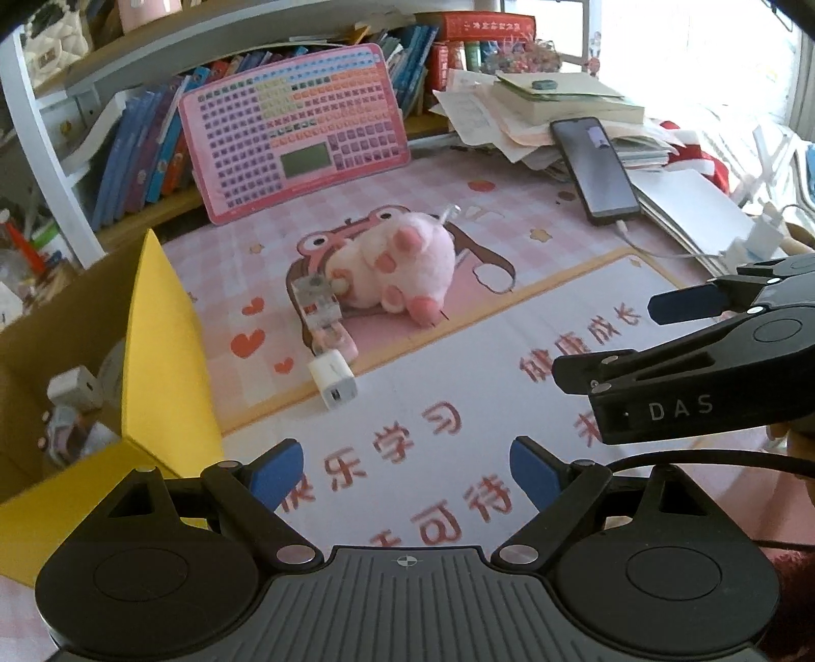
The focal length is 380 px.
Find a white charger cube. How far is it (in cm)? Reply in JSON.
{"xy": [332, 376], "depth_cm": 25.6}
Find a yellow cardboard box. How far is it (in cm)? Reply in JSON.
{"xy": [159, 350], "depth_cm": 20.1}
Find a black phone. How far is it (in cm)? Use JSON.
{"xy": [606, 194], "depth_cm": 39.2}
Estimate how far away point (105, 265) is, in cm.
24.1
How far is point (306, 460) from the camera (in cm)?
24.4
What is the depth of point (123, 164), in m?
0.426
